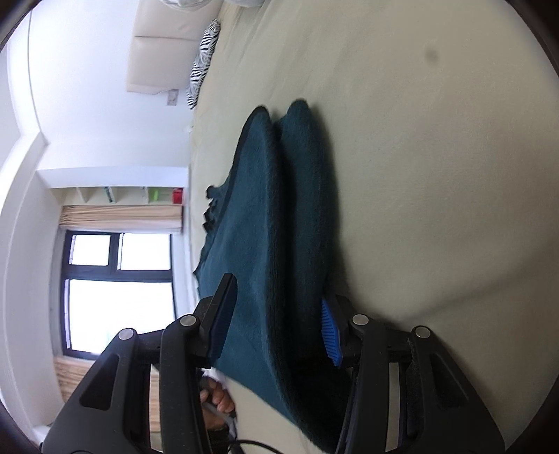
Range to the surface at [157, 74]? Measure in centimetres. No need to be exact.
About 124 centimetres
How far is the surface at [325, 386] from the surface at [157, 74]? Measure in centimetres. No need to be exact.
About 198 centimetres
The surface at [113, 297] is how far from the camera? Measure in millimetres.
About 2098 millimetres
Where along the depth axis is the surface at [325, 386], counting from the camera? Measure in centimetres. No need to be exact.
About 10 centimetres
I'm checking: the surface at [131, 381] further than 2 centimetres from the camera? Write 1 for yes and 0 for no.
1
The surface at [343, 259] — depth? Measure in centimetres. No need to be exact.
About 12 centimetres
